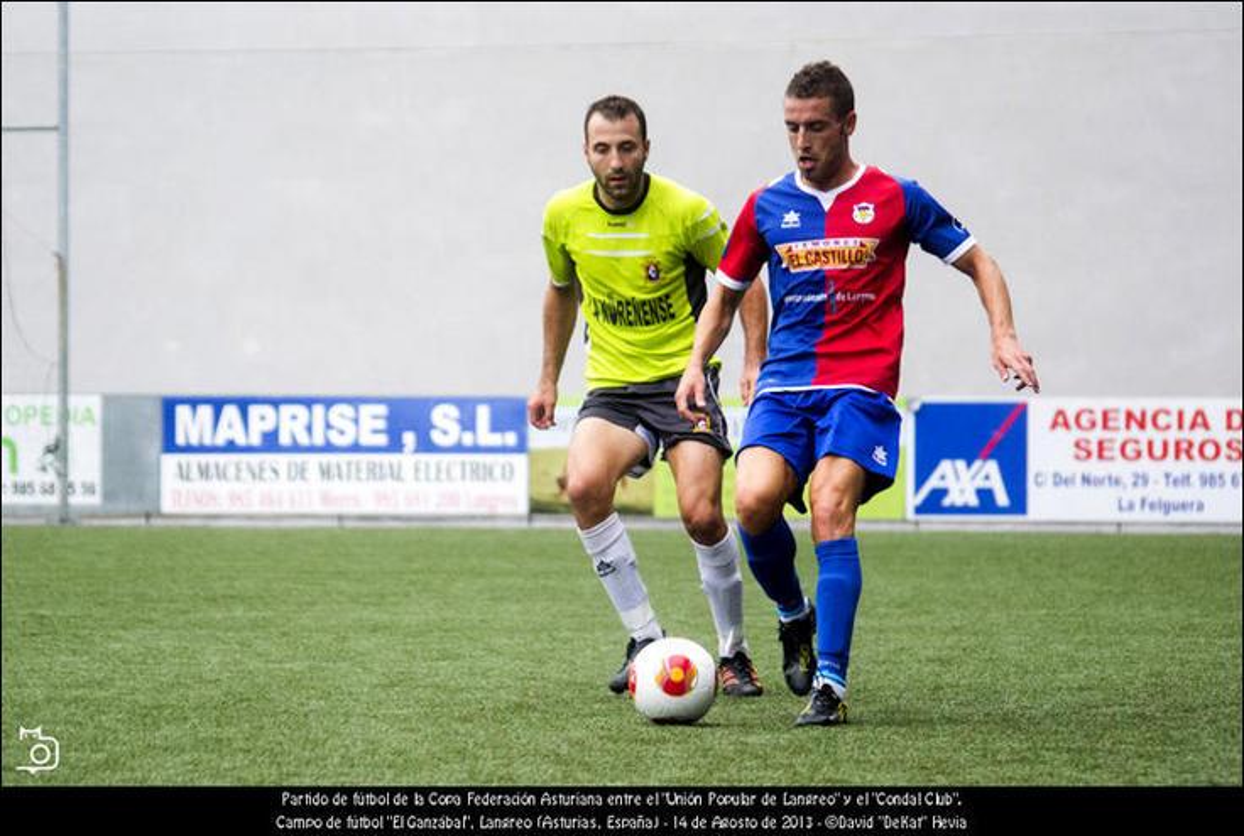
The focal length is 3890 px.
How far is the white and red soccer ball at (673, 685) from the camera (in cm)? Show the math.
Opposite edges: (629, 680), (716, 680)
Actual size ≈ 27.0 cm
Size in the image = 716 - 629 = 87 px
Distance from the camera = focal length · actual size / size in the image = 3890 · 27.0 / 87 = 1207.2 cm
